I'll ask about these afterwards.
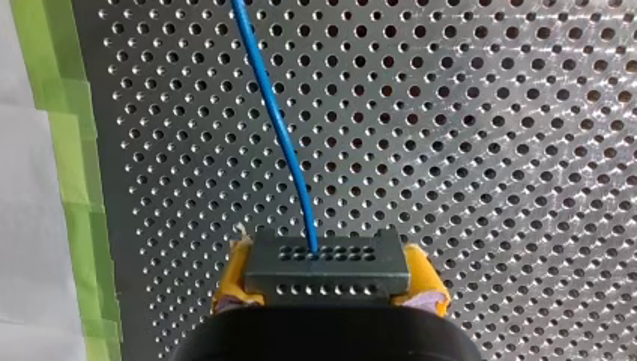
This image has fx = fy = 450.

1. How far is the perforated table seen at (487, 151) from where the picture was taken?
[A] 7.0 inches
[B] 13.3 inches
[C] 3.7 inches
B
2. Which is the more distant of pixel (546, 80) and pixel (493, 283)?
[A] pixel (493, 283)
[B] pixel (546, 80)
A
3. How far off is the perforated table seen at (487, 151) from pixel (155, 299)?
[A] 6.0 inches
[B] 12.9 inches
B
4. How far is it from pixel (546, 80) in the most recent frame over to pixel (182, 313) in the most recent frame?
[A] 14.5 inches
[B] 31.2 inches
A
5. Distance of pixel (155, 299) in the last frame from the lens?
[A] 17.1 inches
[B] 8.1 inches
A
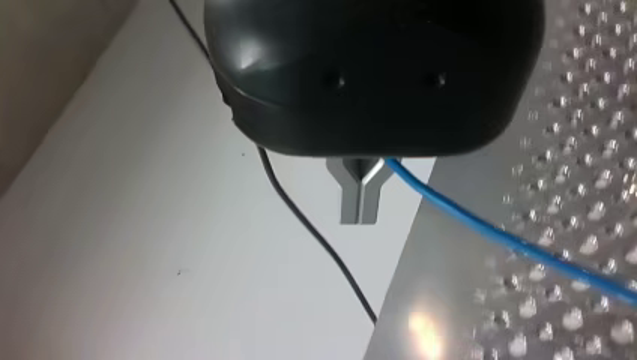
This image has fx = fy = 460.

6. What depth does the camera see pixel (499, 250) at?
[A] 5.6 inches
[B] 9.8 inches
B
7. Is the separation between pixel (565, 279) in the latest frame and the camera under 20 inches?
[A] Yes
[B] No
A
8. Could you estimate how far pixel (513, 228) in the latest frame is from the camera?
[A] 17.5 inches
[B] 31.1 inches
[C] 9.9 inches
C
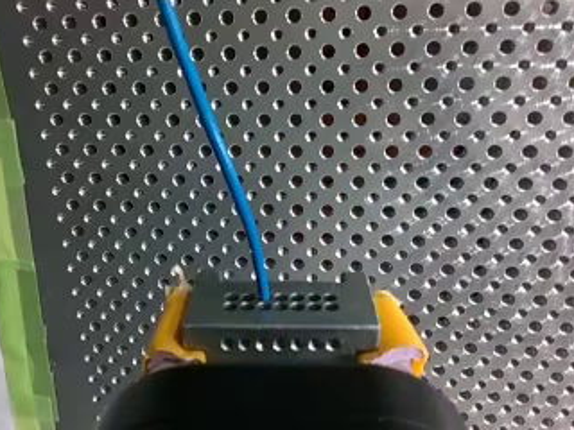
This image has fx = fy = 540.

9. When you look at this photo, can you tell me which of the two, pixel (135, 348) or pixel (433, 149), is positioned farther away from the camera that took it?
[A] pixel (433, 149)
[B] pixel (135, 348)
B
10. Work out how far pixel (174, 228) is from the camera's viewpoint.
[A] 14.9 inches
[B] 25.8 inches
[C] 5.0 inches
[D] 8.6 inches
A
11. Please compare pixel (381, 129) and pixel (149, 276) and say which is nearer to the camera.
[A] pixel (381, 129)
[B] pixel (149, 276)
A
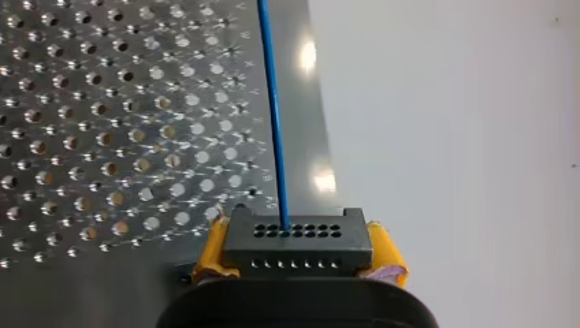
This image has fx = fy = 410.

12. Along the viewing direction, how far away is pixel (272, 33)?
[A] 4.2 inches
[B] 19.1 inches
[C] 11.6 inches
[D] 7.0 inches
C
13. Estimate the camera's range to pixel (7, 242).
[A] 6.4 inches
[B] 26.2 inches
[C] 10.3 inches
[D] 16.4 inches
C
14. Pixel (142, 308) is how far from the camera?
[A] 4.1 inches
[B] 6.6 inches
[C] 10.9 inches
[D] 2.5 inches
C
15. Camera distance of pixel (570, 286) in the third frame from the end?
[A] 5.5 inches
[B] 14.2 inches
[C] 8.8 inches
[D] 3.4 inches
C
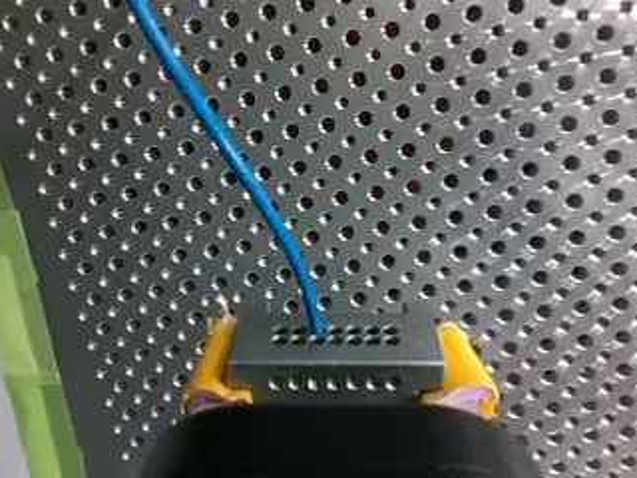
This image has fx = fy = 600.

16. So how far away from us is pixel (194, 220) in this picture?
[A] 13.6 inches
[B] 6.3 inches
A
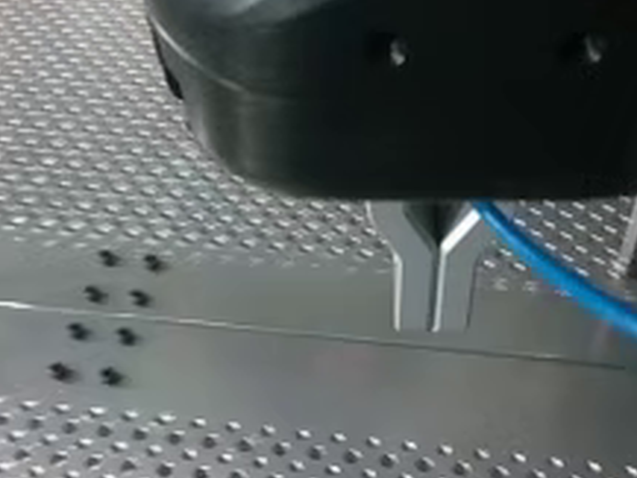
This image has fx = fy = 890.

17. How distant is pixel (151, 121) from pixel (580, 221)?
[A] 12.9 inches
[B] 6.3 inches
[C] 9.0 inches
A
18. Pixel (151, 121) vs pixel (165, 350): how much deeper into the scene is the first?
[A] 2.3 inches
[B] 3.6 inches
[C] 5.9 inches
C
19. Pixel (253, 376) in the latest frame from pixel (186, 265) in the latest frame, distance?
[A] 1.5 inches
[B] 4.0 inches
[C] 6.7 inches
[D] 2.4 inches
B
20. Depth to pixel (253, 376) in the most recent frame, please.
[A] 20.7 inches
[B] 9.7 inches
A
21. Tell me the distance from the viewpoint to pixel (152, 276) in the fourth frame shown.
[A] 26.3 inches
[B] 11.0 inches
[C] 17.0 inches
B
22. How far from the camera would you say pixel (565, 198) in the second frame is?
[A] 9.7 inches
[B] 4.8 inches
A
